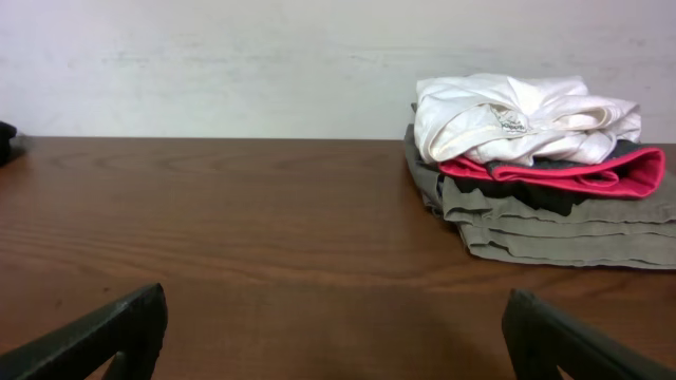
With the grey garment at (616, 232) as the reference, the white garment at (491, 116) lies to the left in the picture.
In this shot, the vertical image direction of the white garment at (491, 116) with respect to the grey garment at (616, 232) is up.
